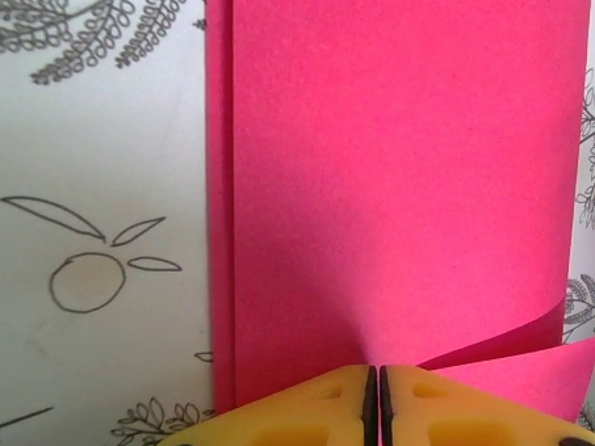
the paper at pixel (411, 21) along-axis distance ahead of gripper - 1.0 inches
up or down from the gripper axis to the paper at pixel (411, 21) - up
